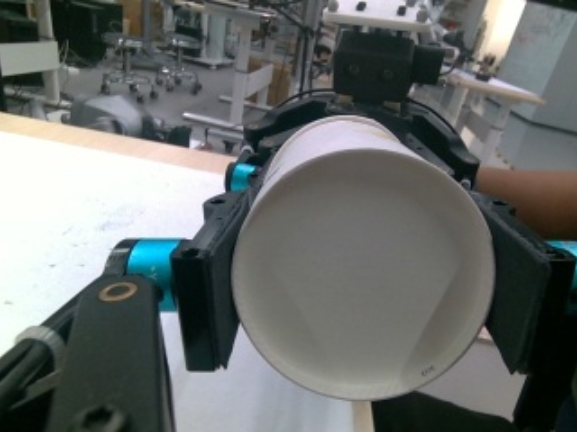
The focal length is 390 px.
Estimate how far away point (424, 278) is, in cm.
8.4
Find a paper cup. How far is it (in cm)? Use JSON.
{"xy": [363, 265], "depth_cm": 8.3}
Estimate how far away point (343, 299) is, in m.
0.08
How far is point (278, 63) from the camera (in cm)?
336.5
